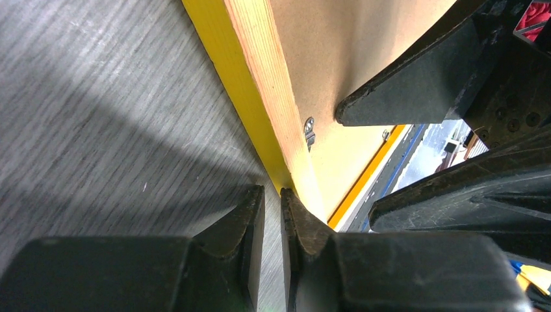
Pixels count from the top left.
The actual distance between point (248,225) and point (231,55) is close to 0.053 m.
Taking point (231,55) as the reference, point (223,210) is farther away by 0.052 m.
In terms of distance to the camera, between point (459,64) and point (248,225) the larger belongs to point (459,64).
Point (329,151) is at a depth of 0.177 m.
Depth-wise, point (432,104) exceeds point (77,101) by 0.085 m.
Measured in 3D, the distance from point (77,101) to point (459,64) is 0.161 m.
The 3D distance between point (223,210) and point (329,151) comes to 0.078 m.
